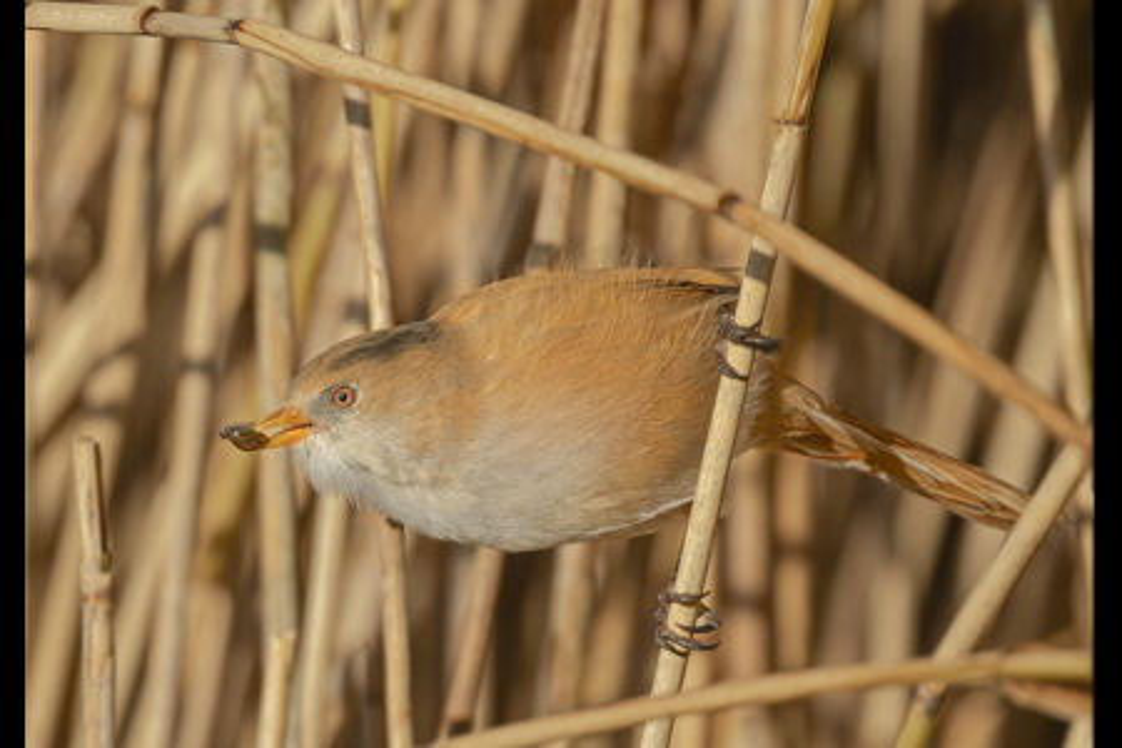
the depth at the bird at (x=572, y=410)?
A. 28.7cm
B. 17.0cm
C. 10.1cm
A
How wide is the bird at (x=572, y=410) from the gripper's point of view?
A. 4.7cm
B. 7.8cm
A
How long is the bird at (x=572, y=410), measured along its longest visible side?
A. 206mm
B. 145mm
B
